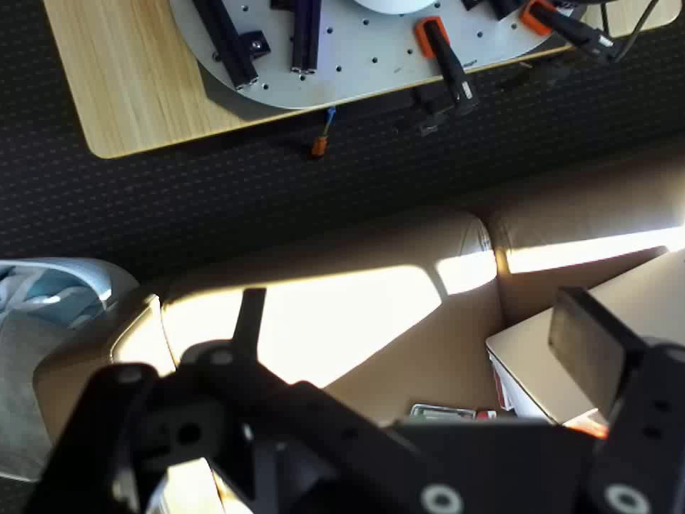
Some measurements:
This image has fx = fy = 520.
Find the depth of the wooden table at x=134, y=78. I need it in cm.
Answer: 52.0 centimeters
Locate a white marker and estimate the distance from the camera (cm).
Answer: No white marker visible
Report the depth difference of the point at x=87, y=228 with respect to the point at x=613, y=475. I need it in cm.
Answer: 116.1 centimeters
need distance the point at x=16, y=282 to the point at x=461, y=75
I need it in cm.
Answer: 89.6 centimeters
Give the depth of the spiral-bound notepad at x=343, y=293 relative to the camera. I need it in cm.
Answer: Not in frame
